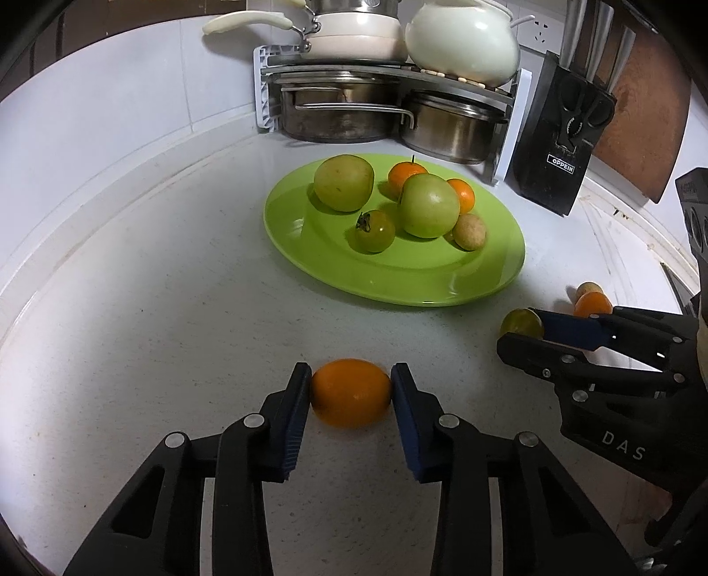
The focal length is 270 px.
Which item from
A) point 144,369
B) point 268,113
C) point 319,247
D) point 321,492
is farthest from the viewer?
point 268,113

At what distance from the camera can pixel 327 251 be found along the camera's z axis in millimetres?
175

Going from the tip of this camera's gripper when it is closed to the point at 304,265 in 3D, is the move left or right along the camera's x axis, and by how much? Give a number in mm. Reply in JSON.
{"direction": "left", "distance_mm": 27}

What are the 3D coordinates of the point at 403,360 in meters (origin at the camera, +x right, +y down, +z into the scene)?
(0.028, 0.032, 0.142)

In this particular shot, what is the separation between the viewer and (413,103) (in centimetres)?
30.5

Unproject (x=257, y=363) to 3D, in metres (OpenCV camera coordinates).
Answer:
(-0.050, 0.033, 0.136)

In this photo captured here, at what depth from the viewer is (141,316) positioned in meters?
0.149

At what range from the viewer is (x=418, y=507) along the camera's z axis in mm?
93

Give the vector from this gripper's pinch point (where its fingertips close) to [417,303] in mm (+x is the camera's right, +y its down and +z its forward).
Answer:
(36, -33, 13)

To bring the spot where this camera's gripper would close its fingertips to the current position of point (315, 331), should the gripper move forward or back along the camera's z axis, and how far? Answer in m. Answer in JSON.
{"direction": "forward", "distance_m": 0.021}

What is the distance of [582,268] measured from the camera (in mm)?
208

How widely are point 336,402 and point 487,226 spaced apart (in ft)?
0.641

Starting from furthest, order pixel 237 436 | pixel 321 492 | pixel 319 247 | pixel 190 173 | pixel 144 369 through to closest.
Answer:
pixel 190 173
pixel 319 247
pixel 144 369
pixel 321 492
pixel 237 436

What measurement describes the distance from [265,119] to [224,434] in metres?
0.479

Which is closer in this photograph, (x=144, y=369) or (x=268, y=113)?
(x=144, y=369)

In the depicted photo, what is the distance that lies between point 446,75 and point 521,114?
0.326ft

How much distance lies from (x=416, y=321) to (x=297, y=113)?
350mm

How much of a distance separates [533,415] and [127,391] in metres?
0.237

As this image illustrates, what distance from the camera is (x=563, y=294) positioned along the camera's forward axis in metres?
0.181

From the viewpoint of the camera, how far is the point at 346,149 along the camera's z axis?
13.58 inches

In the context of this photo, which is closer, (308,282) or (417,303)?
(417,303)

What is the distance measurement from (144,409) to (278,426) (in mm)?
101

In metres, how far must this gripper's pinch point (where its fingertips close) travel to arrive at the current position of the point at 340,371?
0.025

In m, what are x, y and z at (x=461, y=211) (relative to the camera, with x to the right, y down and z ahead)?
(0.098, -0.078, 0.217)

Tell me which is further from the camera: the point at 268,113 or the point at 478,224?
the point at 268,113

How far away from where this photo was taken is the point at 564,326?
0.125 metres

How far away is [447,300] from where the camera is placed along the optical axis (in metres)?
0.145
